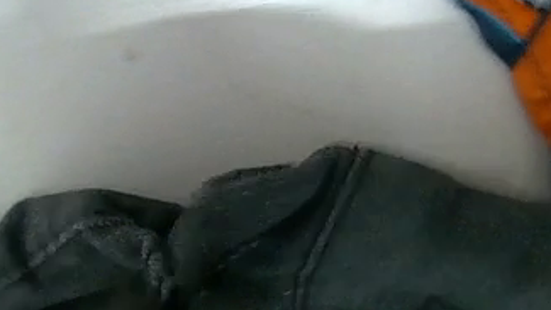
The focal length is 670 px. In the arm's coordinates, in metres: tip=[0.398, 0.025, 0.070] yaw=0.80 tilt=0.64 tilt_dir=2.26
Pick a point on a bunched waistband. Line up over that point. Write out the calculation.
Bunched waistband: pixel (338, 256)
Where the gripper would land: (181, 274)
Error right in the image ~ 0.038 m
Error up in the image ~ -0.001 m
Image right, in the arm's axes = (cos(yaw), sin(yaw)) = (cos(0.80), sin(0.80)) = (0.697, 0.717)
Image up, in the arm's axes = (-sin(yaw), cos(yaw)) = (-0.717, 0.697)
Move = error right * image right + error up * image up = 0.038 * (0.697, 0.717) + (-0.001) * (-0.717, 0.697) = (0.027, 0.027) m
Goal = tip + move = (0.398, 0.025) + (0.027, 0.027) = (0.425, 0.052) m
Length of the move = sqrt(0.027**2 + 0.027**2) = 0.038 m
Lined up before moving (within 0.02 m)? 0.038 >= 0.02, so no
